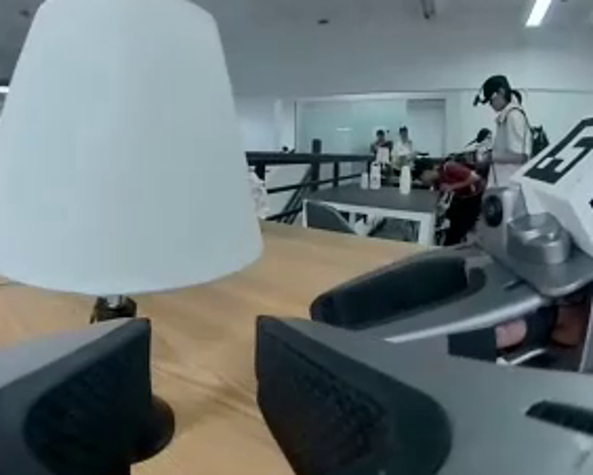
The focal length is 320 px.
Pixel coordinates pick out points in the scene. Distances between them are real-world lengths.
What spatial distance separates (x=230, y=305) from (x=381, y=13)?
6.551 meters

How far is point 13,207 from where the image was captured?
126 mm

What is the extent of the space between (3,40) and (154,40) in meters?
7.833

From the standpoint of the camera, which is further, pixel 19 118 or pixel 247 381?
pixel 247 381

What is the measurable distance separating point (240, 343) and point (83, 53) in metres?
0.436

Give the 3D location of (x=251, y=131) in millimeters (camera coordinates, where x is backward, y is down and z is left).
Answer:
(-5744, -1993, 805)

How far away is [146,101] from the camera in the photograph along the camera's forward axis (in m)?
0.148

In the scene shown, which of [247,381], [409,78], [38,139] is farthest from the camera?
[409,78]

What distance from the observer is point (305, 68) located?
19.009 ft

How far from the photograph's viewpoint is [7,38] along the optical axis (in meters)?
3.807

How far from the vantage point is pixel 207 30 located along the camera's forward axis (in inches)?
7.32

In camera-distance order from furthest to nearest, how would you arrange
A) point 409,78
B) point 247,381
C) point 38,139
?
point 409,78, point 247,381, point 38,139

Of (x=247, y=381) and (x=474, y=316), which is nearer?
(x=474, y=316)

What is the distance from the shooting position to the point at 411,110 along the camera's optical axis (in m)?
6.110

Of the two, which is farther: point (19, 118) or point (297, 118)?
point (297, 118)

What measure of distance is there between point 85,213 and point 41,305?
47.3cm

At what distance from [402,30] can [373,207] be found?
16.808ft

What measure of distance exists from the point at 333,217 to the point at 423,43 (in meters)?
5.676

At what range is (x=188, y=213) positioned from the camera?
0.163 m

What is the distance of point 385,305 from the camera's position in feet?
0.700

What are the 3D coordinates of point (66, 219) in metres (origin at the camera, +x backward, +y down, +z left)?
(-0.129, -0.004, 0.110)

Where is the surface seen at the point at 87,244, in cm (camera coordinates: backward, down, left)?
(-13.3, 0.7, 9.9)

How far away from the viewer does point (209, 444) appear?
11.56 inches
